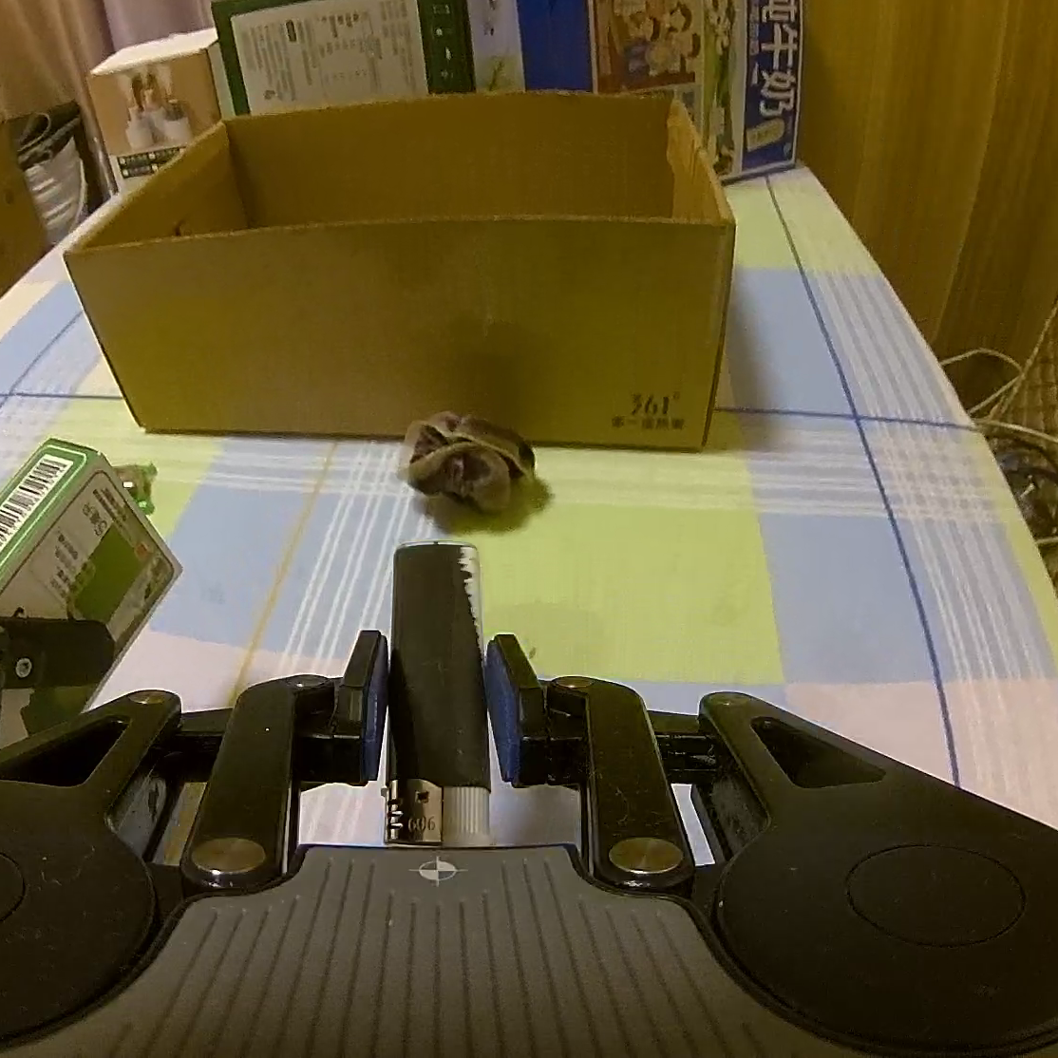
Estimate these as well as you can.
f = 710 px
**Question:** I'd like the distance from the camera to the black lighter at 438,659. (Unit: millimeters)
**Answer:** 144 mm.

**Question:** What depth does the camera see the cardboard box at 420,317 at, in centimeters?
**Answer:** 32.5 cm.

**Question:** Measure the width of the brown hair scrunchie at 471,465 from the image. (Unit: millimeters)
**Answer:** 40 mm.

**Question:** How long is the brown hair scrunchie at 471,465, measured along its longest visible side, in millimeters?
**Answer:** 62 mm.

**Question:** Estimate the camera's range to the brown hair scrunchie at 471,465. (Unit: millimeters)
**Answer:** 317 mm.

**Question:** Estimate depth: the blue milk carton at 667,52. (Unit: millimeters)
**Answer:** 481 mm.

